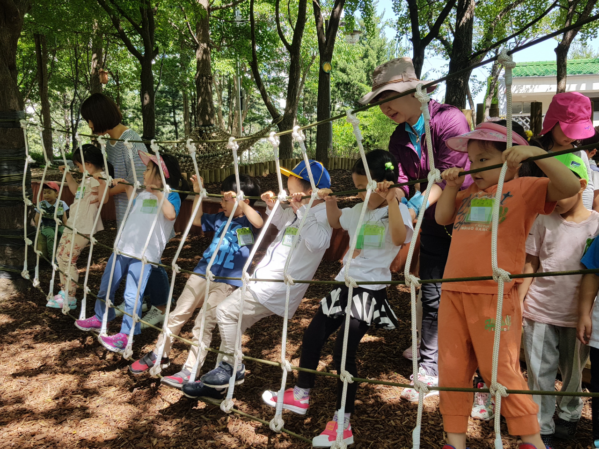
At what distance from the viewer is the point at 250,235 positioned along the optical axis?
2.14 m

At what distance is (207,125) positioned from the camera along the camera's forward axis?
7.04 meters

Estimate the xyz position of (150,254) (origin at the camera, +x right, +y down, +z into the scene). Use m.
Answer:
(-0.76, 0.15, 2.31)

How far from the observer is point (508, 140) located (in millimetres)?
1128

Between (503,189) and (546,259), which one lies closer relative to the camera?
(503,189)

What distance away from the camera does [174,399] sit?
2.01 m

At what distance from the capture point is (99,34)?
8.26m

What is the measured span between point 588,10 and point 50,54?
14180mm

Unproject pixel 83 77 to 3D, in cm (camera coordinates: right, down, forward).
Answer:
(-909, -616, 1891)

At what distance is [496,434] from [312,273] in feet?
3.16

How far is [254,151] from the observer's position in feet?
110

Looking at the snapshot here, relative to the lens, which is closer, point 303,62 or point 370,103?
point 370,103

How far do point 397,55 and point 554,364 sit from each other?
93.4ft

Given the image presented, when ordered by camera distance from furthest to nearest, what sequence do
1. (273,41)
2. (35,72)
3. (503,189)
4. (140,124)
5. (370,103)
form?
1. (140,124)
2. (35,72)
3. (273,41)
4. (370,103)
5. (503,189)

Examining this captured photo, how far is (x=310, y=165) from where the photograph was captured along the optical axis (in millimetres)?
2078

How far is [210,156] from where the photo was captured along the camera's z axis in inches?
253

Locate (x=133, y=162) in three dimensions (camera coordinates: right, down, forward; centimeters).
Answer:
(-84, -32, 228)

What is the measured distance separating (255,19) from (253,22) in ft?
7.44

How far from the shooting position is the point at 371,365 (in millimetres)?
2205

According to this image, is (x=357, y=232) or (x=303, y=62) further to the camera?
(x=303, y=62)

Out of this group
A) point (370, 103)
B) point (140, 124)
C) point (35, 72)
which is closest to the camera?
point (370, 103)

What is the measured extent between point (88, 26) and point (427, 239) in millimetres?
8795

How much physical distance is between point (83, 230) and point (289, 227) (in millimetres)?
1575
